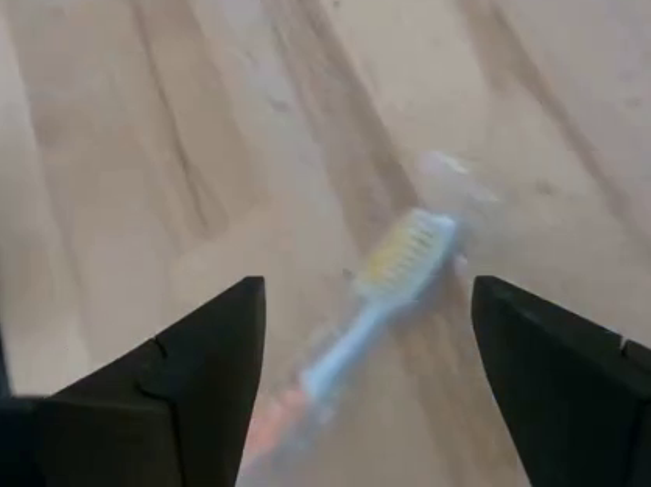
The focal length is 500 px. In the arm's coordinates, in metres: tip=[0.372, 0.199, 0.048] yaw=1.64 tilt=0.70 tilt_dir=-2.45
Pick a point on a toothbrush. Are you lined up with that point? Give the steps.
Toothbrush: at (402, 266)
Spot straight below the gripper: (422, 297)
Offset right in the image ≈ -0.005 m
Offset up in the image ≈ 0.009 m
Image right, in the arm's axes = (cos(yaw), sin(yaw)) = (cos(1.64), sin(1.64)) = (-0.069, 0.998)
Image up, in the arm's axes = (-sin(yaw), cos(yaw)) = (-0.998, -0.069)
Move = offset right × image right + offset up × image up = -0.005 × (-0.069, 0.998) + 0.009 × (-0.998, -0.069) = (-0.009, -0.006) m
New position = tip + move = (0.372, 0.199) + (-0.009, -0.006) = (0.363, 0.193) m
Length of the move = √((-0.009)² + (-0.006)²) = 0.011 m
Lined up (within 0.02 m)? 0.011 < 0.02, so yes
